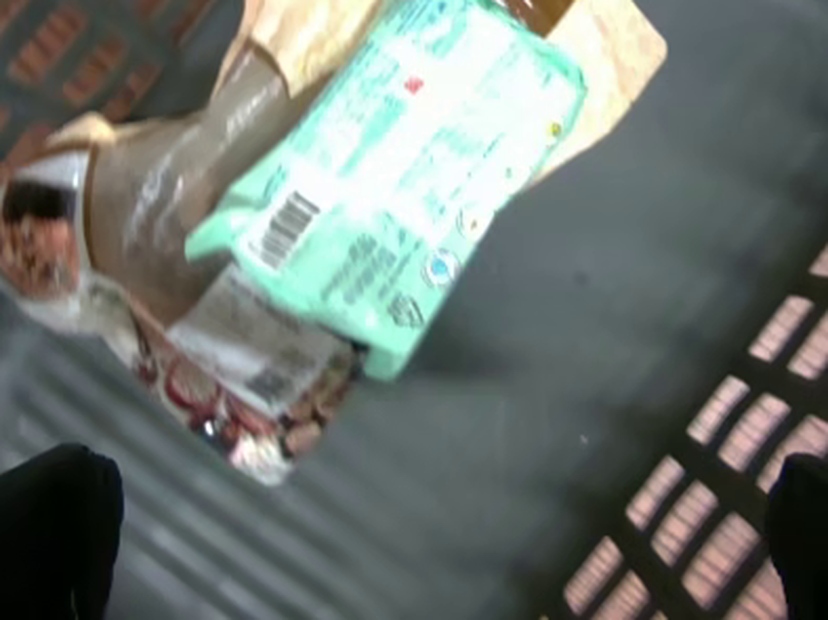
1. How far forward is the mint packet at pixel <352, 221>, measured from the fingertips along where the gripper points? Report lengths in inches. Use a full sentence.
Looking down the gripper's axis, the fingertips are behind the mint packet at pixel <352, 221> by 4.8 in.
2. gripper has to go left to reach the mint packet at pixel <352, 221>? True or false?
True
